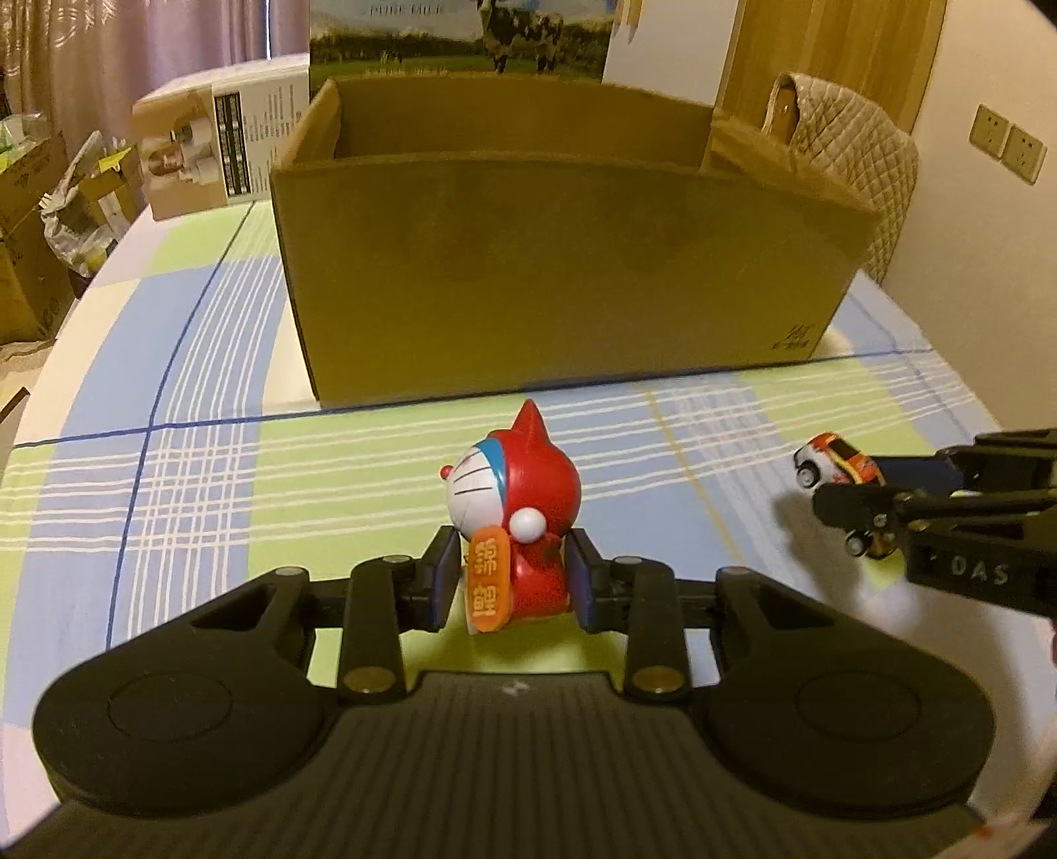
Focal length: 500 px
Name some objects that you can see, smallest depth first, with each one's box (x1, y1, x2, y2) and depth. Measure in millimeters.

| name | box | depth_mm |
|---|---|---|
| brown cardboard box | [272, 75, 875, 406] | 190 |
| brown cardboard box | [132, 54, 309, 220] | 341 |
| quilted beige chair | [764, 73, 919, 283] | 577 |

